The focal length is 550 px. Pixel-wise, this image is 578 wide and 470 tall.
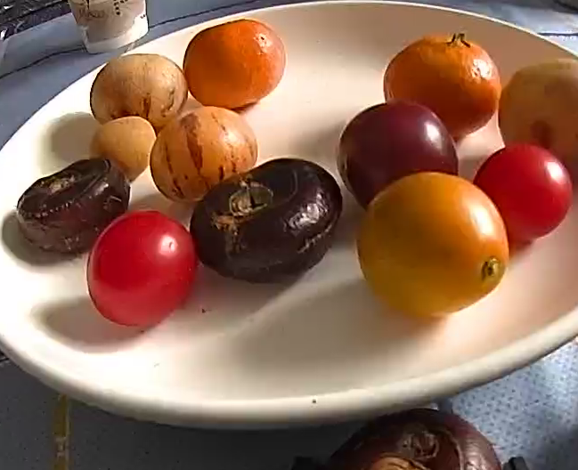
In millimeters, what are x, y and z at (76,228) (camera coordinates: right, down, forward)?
(-73, -5, 178)

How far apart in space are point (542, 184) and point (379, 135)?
0.051 metres

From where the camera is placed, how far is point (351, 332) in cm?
14.5

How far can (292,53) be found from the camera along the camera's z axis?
28.5 cm

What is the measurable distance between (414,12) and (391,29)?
1.6 cm

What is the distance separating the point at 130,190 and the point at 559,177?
0.523 feet

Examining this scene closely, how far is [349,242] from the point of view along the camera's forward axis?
172mm

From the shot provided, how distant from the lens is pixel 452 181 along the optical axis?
130 millimetres

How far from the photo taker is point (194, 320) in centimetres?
15.7

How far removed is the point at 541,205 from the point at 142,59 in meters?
0.172

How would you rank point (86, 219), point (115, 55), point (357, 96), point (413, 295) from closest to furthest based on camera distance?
point (413, 295) < point (86, 219) < point (357, 96) < point (115, 55)

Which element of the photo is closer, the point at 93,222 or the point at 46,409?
the point at 46,409

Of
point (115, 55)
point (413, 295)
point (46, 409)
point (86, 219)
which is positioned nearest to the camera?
point (413, 295)

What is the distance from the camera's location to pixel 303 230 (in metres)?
0.155

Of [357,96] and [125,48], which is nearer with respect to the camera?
[357,96]

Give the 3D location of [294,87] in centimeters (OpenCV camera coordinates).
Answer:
(0.0, -7.3, 26.8)

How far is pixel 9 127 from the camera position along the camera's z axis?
0.328 metres

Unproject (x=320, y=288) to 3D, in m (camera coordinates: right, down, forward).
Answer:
(0.009, 0.016, 0.159)

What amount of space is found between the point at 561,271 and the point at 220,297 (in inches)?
3.97

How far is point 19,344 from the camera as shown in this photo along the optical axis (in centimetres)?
12.1

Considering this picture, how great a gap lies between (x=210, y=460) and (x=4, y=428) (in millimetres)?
74

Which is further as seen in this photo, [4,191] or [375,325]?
[4,191]

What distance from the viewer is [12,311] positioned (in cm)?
14.4
